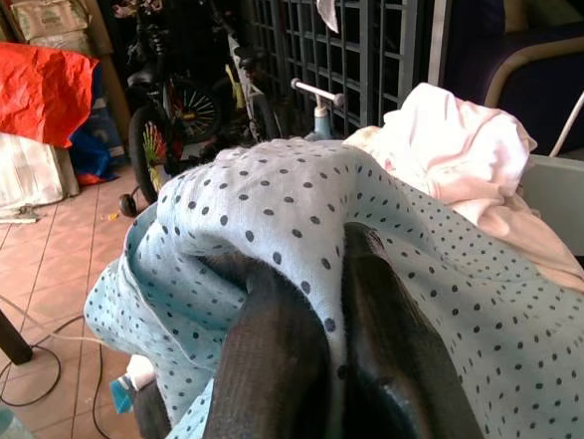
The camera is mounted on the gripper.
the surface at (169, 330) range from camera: 4.4 in
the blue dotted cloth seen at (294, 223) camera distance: 2.6 in
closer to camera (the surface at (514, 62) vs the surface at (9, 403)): the surface at (9, 403)
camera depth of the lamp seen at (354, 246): can't see any lamp
